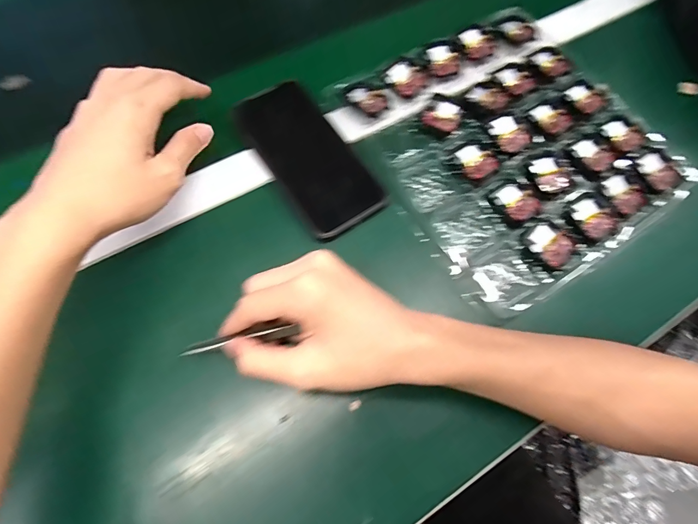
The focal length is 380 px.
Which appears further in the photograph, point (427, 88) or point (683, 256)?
point (683, 256)

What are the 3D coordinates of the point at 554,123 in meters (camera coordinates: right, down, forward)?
(0.204, -0.136, 0.372)

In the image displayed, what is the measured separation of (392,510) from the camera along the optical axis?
0.279 m

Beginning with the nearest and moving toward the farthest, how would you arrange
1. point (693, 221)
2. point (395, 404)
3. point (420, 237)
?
point (395, 404) < point (420, 237) < point (693, 221)

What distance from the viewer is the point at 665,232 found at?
21.79 inches

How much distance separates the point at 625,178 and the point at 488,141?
0.131 meters

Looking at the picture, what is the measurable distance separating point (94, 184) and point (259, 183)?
0.420ft

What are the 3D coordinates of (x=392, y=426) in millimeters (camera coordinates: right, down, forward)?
(36, 133, 300)

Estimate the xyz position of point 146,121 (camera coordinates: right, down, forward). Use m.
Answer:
(-0.145, -0.100, 0.284)

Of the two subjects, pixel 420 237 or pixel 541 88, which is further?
pixel 541 88

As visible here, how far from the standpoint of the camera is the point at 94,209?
257mm

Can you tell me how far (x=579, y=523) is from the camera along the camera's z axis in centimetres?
84.2

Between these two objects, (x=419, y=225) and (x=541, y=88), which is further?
(x=541, y=88)

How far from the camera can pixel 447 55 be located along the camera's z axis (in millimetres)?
413

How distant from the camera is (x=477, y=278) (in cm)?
31.5

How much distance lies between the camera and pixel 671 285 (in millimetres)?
673

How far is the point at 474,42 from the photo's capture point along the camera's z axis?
416mm

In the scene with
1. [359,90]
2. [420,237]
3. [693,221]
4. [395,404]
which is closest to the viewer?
[395,404]

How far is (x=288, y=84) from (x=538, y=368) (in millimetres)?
325

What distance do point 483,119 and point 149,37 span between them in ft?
2.445

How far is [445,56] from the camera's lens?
1.355 ft

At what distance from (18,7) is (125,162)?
0.761 meters

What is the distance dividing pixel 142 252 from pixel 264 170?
0.124m
